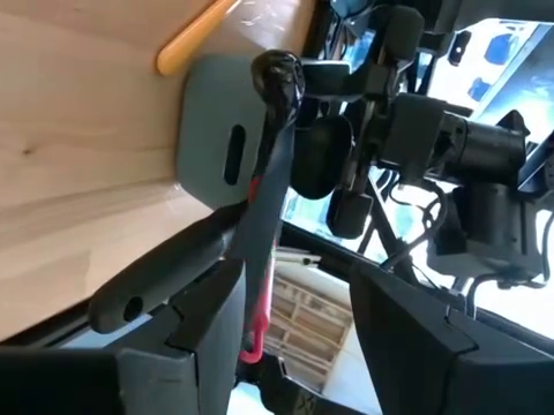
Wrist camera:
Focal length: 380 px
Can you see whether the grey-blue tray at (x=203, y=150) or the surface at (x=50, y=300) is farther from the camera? the grey-blue tray at (x=203, y=150)
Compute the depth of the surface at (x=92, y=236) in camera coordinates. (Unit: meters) around 0.259 m
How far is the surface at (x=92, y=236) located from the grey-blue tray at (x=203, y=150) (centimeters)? around 10.3 cm
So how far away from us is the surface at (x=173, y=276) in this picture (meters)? around 0.162 m
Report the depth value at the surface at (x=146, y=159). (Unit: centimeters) around 28.0 cm
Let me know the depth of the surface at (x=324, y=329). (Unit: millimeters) around 3206 mm
